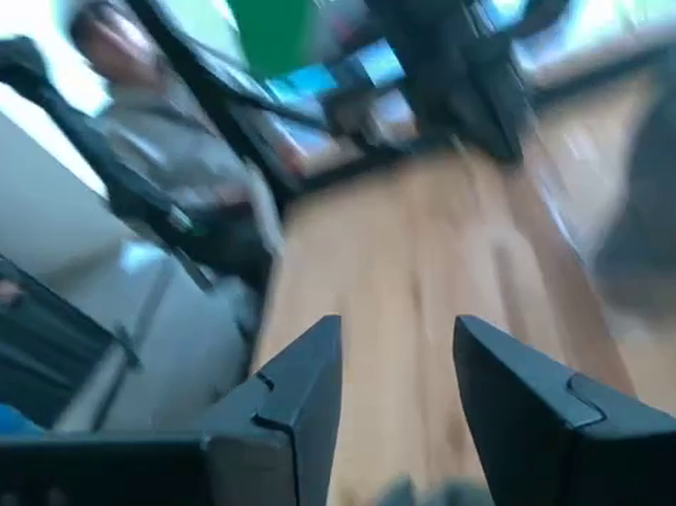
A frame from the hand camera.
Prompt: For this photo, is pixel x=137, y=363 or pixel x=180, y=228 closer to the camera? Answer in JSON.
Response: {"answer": "pixel x=180, y=228"}

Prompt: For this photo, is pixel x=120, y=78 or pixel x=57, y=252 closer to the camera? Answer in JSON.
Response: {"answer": "pixel x=120, y=78"}

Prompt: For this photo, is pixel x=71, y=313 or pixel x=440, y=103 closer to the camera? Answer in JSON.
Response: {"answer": "pixel x=440, y=103"}

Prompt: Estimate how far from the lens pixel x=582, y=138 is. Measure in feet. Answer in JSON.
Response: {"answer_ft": 1.9}

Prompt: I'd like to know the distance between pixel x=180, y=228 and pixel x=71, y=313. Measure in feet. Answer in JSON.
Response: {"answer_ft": 5.5}

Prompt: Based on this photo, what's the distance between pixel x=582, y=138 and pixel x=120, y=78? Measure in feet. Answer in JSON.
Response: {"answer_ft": 3.9}

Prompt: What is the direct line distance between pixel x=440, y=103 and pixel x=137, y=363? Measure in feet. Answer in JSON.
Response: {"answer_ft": 7.5}

